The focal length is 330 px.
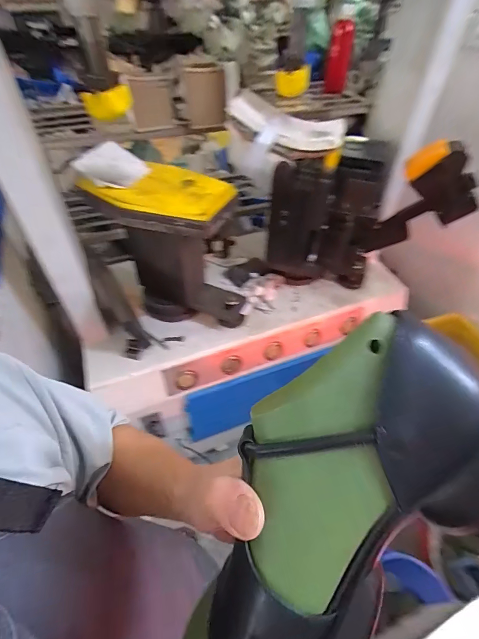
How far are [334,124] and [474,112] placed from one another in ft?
1.728

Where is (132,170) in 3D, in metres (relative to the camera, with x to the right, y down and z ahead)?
(-0.266, -0.368, 0.824)

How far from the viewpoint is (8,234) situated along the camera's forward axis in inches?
40.10

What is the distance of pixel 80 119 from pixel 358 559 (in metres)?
1.299

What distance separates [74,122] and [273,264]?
0.790 m

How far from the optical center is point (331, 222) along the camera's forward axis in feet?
3.037

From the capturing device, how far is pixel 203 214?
71.5cm

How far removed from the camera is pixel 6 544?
0.648ft

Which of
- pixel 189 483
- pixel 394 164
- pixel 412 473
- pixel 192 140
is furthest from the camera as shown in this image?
pixel 192 140

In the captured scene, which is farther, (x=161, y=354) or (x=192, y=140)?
(x=192, y=140)

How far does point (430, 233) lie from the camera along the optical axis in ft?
4.239

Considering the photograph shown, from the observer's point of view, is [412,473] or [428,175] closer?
[412,473]

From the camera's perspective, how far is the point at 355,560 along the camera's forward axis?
0.174 m

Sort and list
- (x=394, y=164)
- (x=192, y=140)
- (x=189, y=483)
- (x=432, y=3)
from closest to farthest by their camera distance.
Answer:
(x=189, y=483), (x=432, y=3), (x=394, y=164), (x=192, y=140)

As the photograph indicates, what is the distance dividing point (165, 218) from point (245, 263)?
1.458ft

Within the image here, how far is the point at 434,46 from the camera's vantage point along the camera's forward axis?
750 millimetres

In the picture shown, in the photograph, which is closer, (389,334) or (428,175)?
(389,334)

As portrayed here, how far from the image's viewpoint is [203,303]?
3.358 ft

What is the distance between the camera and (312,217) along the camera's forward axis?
919 mm

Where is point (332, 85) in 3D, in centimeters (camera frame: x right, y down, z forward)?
(32.9, -83.0, 118.5)

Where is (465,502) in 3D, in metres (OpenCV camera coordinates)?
(0.113, 0.092, 0.167)

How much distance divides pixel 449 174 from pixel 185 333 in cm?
79.9

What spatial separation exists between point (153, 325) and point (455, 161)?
0.891 m
